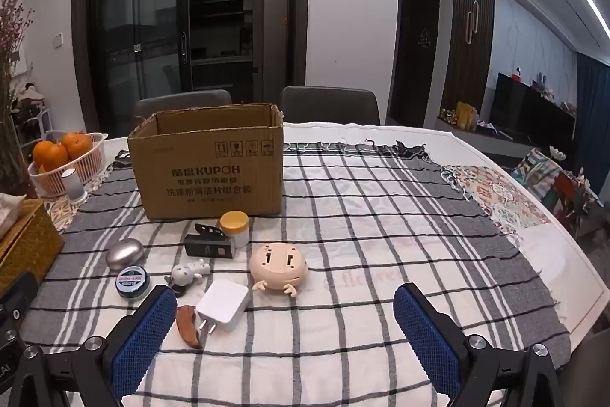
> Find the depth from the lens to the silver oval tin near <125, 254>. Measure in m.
It's about 0.316 m away.
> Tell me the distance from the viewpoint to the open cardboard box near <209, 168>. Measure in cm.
Maybe 36.2 cm.
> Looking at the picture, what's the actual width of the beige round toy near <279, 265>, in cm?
Somewhere near 6.8 cm.
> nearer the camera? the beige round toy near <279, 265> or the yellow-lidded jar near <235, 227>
The beige round toy is closer.
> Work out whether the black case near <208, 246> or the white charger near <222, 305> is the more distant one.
The black case.
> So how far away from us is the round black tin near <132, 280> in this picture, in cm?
Roughly 28.7 cm from the viewpoint.
